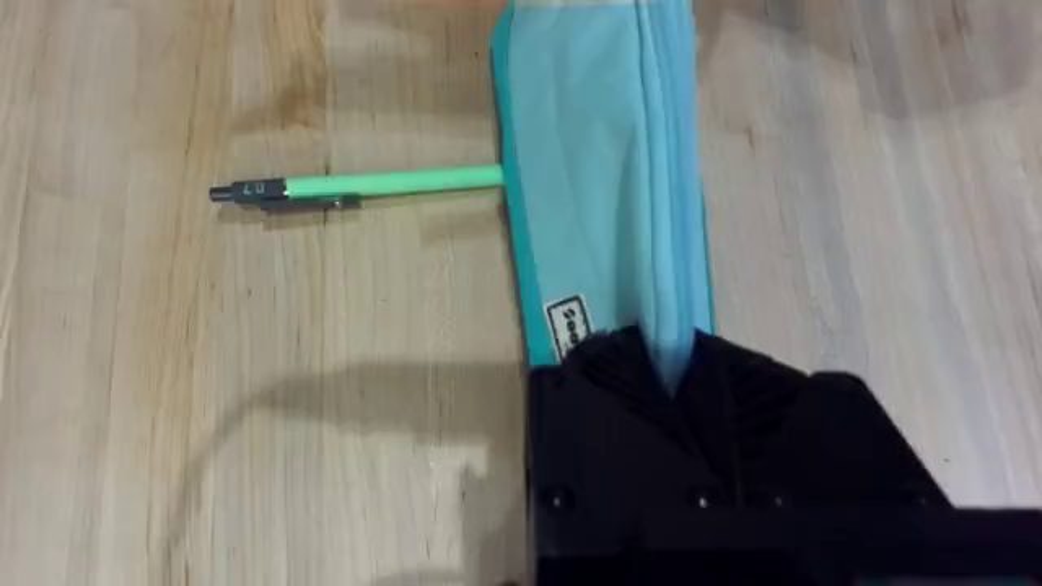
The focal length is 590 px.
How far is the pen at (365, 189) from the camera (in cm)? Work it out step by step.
Actual span ≈ 13.2 cm
Edges: (210, 199), (501, 181)
Span in the image = √((501 − 210)² + (199 − 181)²) = 292 px
Distance = focal length × actual span / span in the image = 590 × 13.2 / 292 = 26.7 cm
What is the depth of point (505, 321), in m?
0.273
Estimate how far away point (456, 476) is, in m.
0.258
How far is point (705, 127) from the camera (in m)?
0.299
